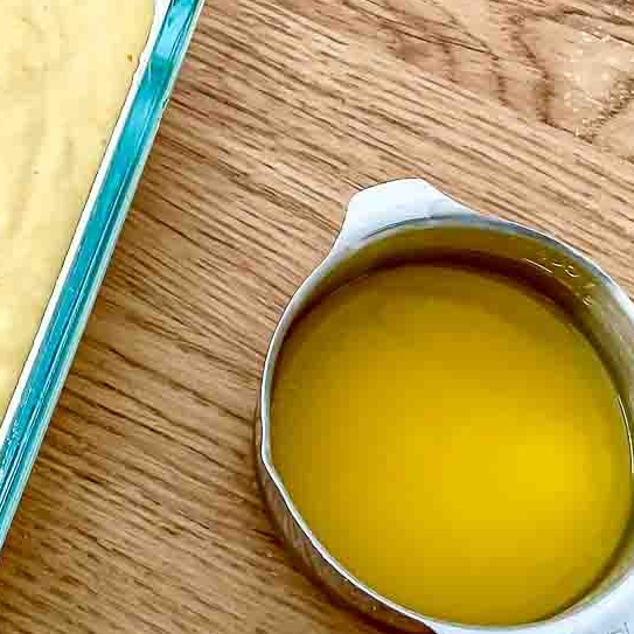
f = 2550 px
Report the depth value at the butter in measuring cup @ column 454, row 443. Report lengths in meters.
around 0.517 meters
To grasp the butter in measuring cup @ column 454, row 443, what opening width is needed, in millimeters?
around 80 millimeters
